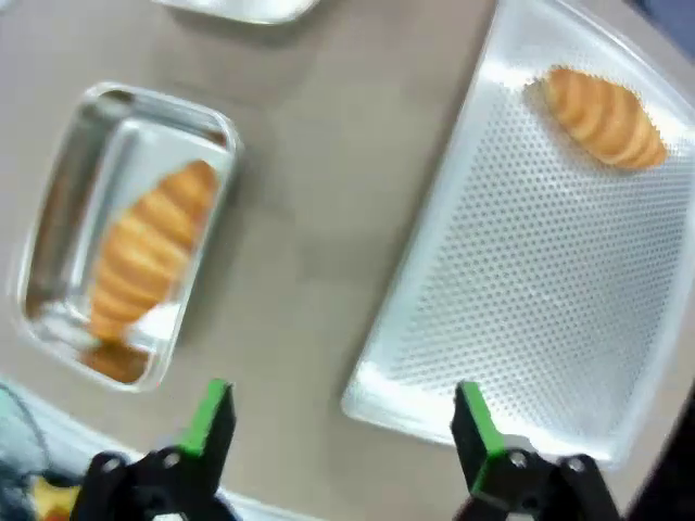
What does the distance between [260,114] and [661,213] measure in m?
0.378

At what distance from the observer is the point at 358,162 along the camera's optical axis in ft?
0.899

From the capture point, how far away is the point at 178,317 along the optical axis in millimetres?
221

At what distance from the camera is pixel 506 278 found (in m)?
0.289

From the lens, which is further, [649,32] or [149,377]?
[649,32]

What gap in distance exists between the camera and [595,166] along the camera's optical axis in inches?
11.30

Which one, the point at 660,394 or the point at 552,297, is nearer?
the point at 552,297

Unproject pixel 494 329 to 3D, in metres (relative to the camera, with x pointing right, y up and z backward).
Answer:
(0.115, -0.048, -0.292)

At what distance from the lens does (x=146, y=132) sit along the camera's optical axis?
255 mm

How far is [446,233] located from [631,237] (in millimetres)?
189

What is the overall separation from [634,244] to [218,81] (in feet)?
1.254

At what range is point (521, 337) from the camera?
295 mm

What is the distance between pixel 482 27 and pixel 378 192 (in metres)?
0.170

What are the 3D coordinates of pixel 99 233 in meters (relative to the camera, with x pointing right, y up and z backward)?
(-0.191, 0.027, -0.260)

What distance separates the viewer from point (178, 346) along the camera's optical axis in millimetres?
278

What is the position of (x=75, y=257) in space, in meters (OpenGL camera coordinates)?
(-0.213, 0.008, -0.256)

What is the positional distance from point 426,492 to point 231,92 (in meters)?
0.364

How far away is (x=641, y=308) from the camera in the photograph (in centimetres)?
30.3

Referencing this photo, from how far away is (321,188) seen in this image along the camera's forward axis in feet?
0.900

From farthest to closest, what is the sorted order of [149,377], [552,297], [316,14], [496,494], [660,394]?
[660,394] → [552,297] → [316,14] → [149,377] → [496,494]

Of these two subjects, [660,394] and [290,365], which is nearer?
[290,365]

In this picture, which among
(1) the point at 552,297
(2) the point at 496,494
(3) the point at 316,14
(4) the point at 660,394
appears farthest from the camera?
(4) the point at 660,394

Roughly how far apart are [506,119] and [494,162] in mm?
38
